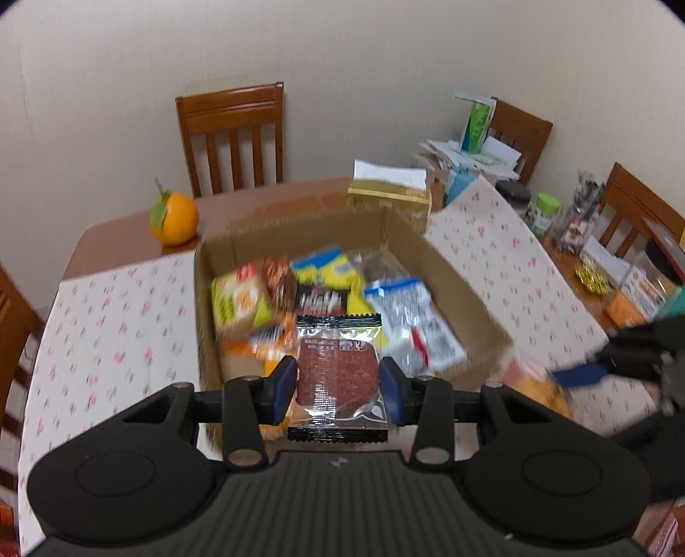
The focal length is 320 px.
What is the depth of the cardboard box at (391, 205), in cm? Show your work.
Real span ≈ 12.9 cm
Opposite edges: (347, 198), (430, 211)
Span in the image = sqrt((430 - 347)^2 + (211 - 198)^2) = 84 px
Distance = focal length * real span / span in the image = 320 * 12.9 / 84 = 49.1 cm
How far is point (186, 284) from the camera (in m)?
0.386
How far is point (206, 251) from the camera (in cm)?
34.7
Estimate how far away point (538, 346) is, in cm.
33.6
